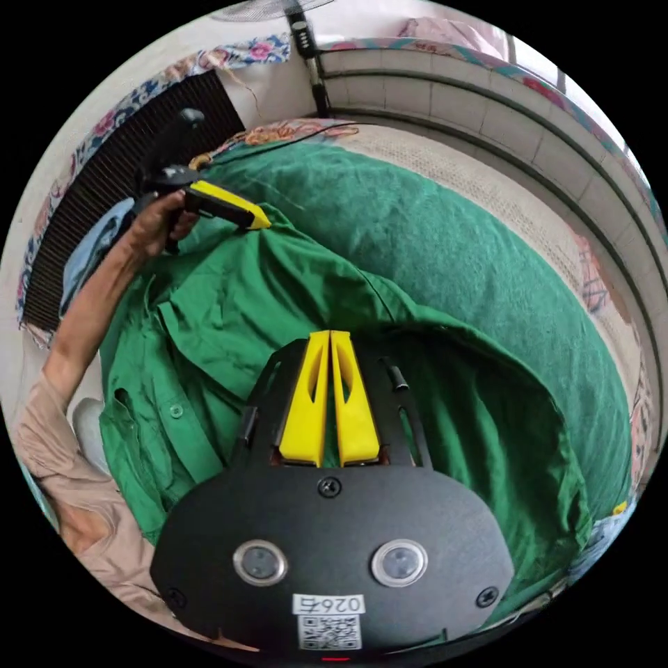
Estimate depth: the surface at (468,419). Tell me briefly.
Answer: 6.5 in from the camera.
What is the depth value of the surface at (396,212)? Tell me briefly.
Answer: About 9.5 in.
Along the viewing direction, how far away is the surface at (310,474)? Answer in a sentence.
Answer: It's roughly 1.9 in from the lens.
